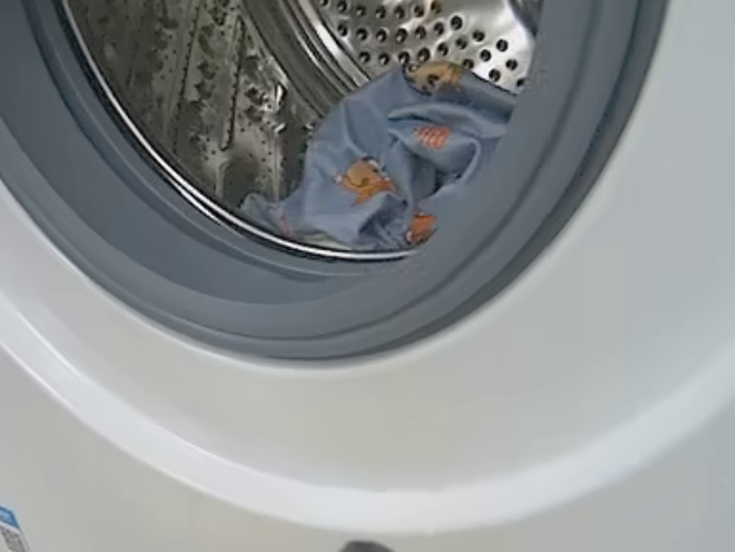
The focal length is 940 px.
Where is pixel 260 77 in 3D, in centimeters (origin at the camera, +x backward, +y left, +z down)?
(-60.3, 6.8, -12.3)

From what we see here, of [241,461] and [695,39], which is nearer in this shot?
[695,39]

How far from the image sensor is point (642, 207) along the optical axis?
300 millimetres

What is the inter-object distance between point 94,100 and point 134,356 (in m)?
0.136

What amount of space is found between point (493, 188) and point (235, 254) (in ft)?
0.545

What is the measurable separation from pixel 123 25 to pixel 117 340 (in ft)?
0.616

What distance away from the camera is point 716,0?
0.268m

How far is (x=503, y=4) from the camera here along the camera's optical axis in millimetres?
628

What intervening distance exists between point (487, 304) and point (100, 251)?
189 mm

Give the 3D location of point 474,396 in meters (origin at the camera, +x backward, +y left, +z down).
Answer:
(-0.360, -0.038, 0.045)

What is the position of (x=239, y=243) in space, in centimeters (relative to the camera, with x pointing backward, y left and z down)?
(-46.4, 6.3, -1.7)

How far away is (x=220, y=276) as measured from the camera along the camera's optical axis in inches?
16.86

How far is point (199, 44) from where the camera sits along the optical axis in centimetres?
57.5

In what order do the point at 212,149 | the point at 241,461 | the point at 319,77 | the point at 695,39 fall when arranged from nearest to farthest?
the point at 695,39
the point at 241,461
the point at 212,149
the point at 319,77

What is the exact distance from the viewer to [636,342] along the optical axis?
0.317 m

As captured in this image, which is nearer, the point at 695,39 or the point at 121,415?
the point at 695,39

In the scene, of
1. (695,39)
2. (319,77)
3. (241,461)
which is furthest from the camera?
(319,77)

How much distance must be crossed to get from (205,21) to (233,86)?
0.145ft

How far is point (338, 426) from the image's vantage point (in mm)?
403

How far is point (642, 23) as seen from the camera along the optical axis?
279 mm

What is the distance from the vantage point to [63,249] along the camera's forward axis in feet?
1.449

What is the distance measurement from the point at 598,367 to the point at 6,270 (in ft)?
0.996

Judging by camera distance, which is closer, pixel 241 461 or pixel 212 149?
pixel 241 461
